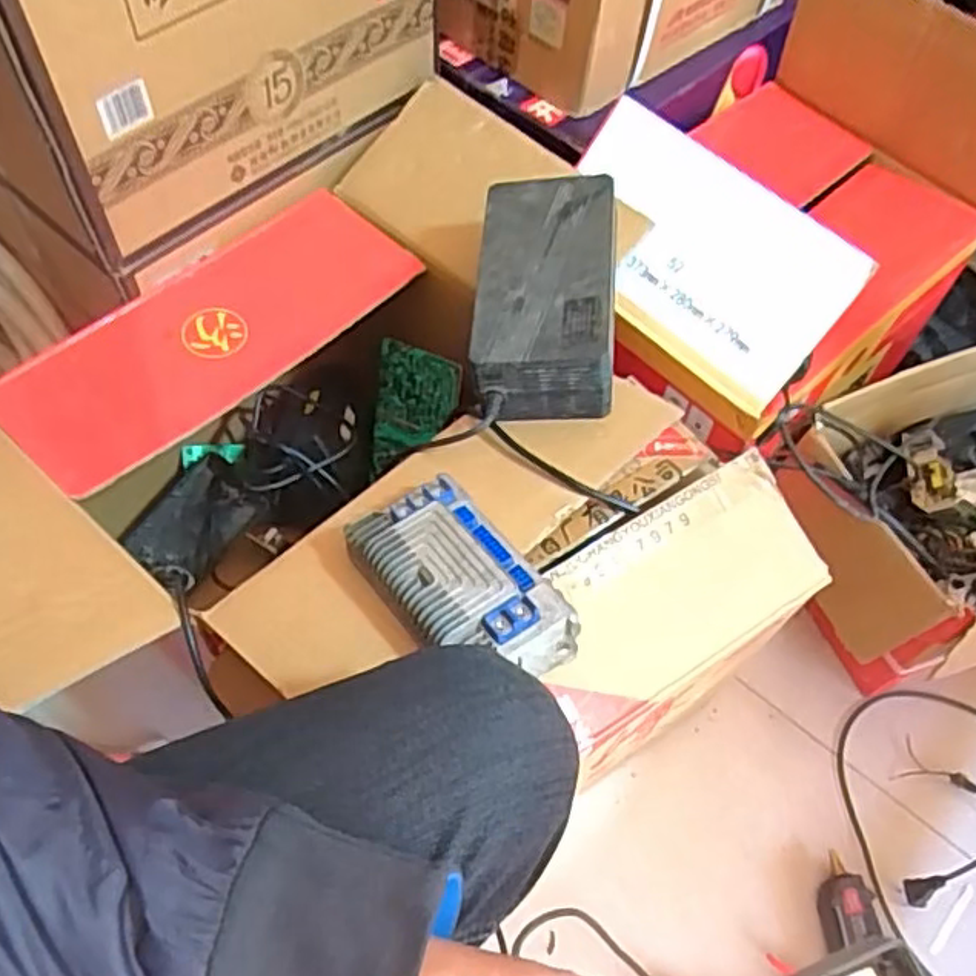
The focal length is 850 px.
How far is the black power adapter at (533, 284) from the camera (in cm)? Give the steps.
Edges: (545, 179), (537, 422)
Real size ≈ 19.5 cm
Apparent size = √((545 - 537)² + (422 - 179)²) = 243 px
Distance from the camera = focal length · real size / apparent size = 850 · 19.5 / 243 = 68.2 cm
